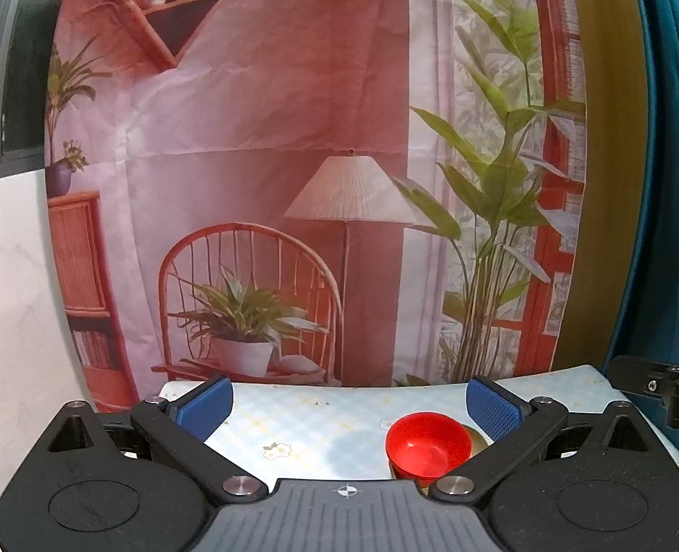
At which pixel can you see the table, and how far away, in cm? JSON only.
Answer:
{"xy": [307, 430], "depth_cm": 56.8}

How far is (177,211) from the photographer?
67.6 cm

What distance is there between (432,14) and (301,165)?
39.5 cm

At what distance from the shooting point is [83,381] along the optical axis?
91.9 cm

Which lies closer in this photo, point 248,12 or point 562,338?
point 248,12

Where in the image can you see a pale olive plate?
(477, 440)

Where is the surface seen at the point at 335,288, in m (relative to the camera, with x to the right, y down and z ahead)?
(-0.008, 0.025, 0.713)

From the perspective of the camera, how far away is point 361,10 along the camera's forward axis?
1.800ft

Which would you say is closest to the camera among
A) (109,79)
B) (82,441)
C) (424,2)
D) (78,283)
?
(82,441)

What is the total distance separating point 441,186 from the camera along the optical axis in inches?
25.38

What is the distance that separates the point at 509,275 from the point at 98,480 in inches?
29.52

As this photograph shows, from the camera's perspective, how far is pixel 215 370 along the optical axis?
2.564ft

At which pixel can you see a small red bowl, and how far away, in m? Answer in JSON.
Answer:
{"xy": [427, 445], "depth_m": 0.479}

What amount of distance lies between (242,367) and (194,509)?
76.3 cm

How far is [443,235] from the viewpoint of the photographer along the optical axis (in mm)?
672

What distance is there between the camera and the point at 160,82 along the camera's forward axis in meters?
0.597

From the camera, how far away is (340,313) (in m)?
0.730

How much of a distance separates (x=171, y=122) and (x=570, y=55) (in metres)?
0.826

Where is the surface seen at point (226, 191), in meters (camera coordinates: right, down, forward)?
(-0.217, -0.162, 0.662)

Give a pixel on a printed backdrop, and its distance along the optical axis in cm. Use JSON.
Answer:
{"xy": [307, 183], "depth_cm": 65.2}

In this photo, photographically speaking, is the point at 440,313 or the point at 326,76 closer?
the point at 326,76
